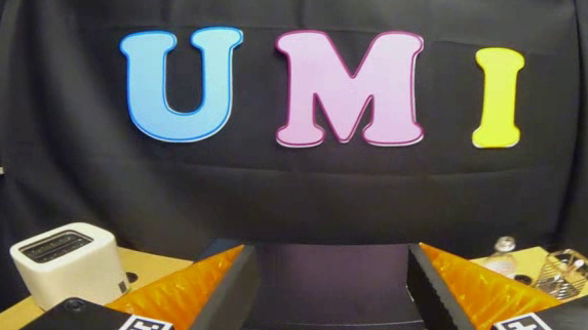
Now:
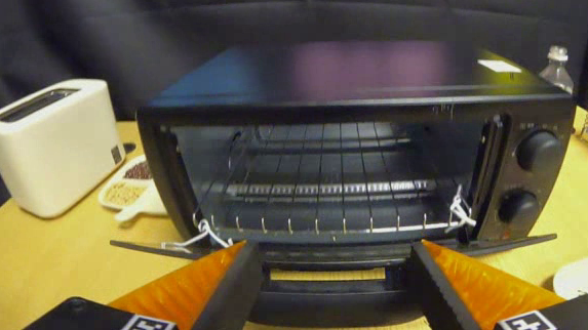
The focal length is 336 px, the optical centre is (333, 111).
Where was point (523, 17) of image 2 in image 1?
[500, 172]
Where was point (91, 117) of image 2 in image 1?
[103, 265]
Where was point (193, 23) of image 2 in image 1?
[190, 179]
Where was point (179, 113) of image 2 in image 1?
hidden
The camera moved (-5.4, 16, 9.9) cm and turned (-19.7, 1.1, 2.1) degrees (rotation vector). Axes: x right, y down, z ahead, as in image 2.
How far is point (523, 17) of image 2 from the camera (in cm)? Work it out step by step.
Match in image 1: (500, 172)
Lens distortion: too large to triangulate
Depth ~ 74.7 cm
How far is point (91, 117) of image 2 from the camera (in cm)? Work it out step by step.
Match in image 1: (103, 265)
Lens distortion: too large to triangulate
Depth ~ 41.0 cm
